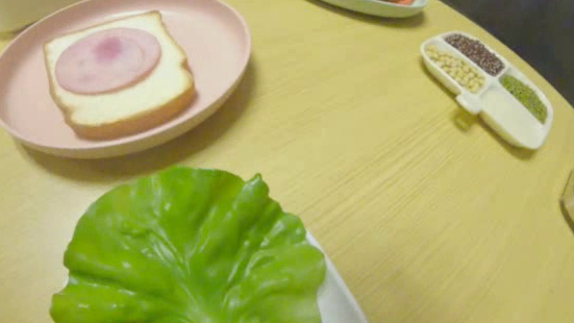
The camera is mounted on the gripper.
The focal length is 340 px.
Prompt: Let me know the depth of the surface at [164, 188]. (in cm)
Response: 15.1 cm

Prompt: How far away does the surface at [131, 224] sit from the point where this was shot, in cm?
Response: 14.1 cm

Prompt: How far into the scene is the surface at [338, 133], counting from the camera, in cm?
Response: 24.7 cm

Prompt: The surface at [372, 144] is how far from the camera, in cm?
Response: 24.7 cm

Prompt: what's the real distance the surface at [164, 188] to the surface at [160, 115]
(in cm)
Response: 7.2 cm

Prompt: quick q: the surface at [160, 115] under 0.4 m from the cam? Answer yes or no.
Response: Yes

